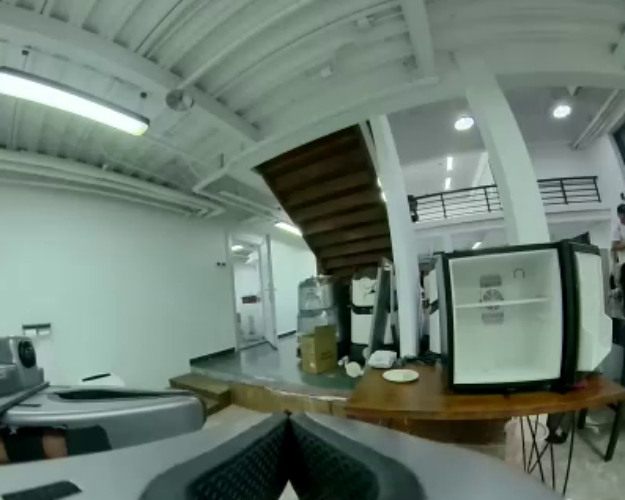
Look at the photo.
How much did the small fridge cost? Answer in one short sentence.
I can't tell the fridge's price from the photo.
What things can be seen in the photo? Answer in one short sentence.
There is a small open fridge and a plate on a wooden table, a cardboard box, a staircase, an open door, a railing and ceiling lights.
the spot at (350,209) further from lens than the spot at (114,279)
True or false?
true
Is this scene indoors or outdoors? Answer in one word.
Indoors
